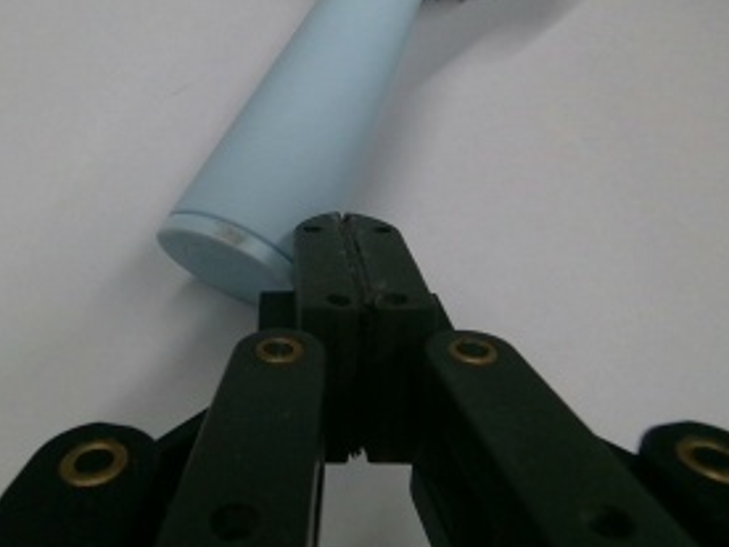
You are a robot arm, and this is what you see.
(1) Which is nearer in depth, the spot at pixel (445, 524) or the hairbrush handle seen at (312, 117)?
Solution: The spot at pixel (445, 524) is closest.
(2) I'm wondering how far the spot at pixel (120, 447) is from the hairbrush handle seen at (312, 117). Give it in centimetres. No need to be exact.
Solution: About 7 centimetres apart.
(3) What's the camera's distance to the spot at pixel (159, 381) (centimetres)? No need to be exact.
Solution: 11 centimetres, roughly.
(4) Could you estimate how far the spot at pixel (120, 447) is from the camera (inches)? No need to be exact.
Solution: Its depth is about 2 inches.
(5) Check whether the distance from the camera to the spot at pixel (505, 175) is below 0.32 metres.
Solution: Yep.
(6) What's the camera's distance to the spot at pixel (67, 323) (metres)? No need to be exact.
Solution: 0.11 metres.
